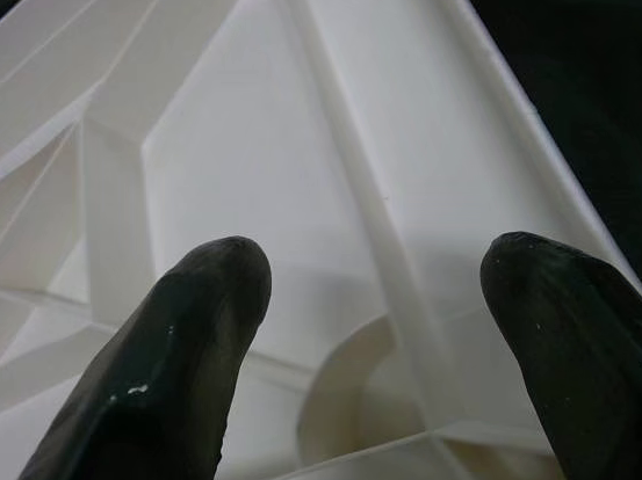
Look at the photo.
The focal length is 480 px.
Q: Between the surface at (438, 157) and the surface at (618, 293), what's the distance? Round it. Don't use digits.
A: eight centimetres
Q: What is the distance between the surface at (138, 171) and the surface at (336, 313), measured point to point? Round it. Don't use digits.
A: twelve centimetres
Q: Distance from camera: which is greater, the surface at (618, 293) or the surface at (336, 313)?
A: the surface at (336, 313)
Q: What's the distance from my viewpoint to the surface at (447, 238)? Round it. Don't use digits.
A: thirteen centimetres
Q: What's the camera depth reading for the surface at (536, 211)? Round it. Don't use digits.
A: twelve centimetres
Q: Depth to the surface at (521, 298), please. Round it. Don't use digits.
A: eight centimetres
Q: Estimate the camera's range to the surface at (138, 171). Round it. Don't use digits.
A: twenty-one centimetres
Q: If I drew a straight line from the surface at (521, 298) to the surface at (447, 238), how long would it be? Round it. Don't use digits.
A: five centimetres
